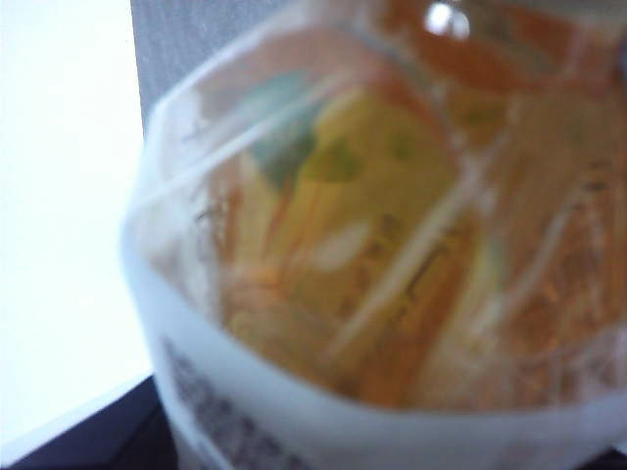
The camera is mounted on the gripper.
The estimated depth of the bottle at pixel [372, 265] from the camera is 22.8 centimeters.
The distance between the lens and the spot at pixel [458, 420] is 8.8 centimeters.
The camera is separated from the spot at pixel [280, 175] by 24.4 centimeters.
